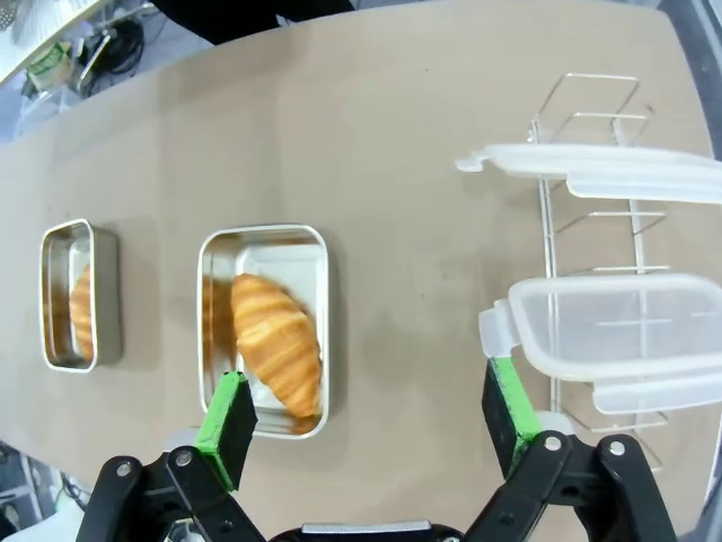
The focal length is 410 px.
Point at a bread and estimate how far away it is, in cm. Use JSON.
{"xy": [276, 344], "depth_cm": 35.2}
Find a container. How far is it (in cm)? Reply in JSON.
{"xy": [73, 245], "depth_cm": 47.9}
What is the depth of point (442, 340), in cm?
36.4
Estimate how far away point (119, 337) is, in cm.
44.9
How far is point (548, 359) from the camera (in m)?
0.21
